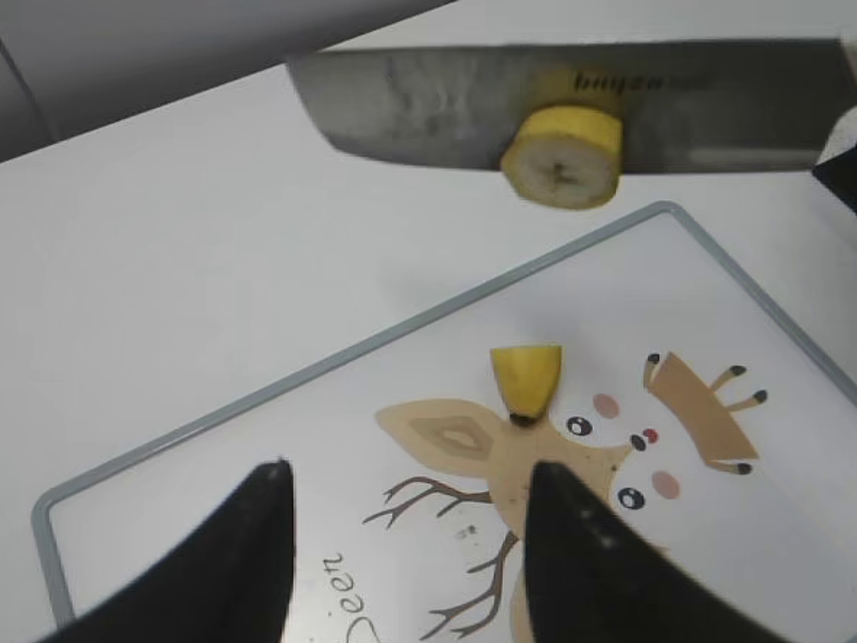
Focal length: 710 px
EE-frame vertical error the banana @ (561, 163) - Up: 4 cm
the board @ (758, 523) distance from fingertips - 25 cm
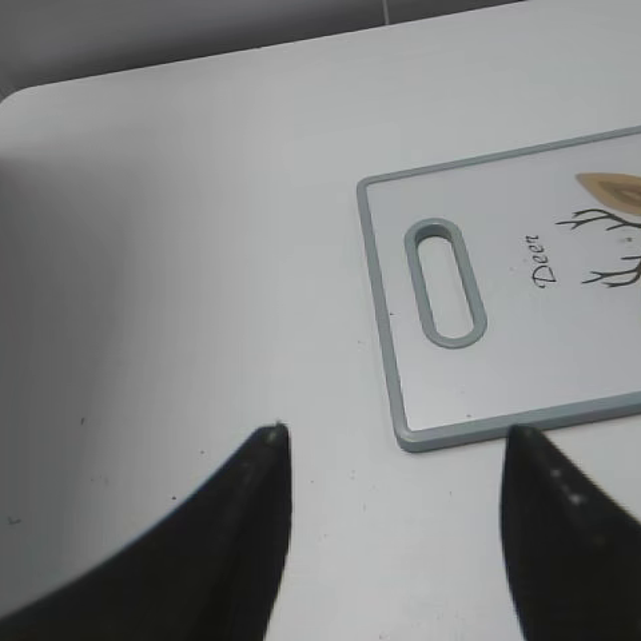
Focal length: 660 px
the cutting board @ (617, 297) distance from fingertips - 32 cm
